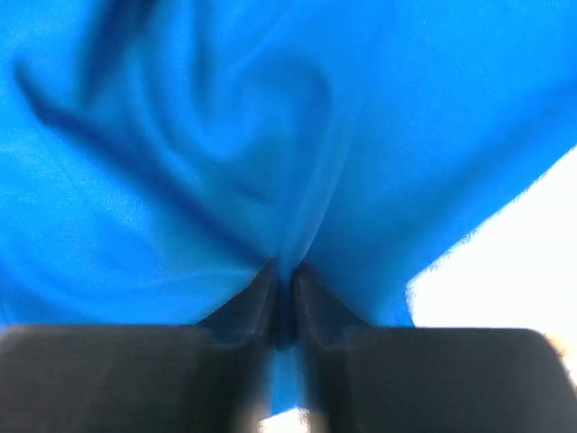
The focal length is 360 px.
does the camera sit more than 70 millimetres from point (59, 237) -> yes
So how far away from us is point (455, 221) in this picture? -> 139 millimetres
Which is farther from the spot the photo was taken from, point (130, 229) or point (252, 285)? -> point (130, 229)
Along the viewing direction, how far away is point (252, 211)? -> 141 millimetres
Estimate how far from the lens point (206, 59) is. -> 123 millimetres
Can you measure point (311, 177) to point (455, 221)? -> 60 millimetres
What depth does the camera see point (311, 177) at? -> 133 millimetres
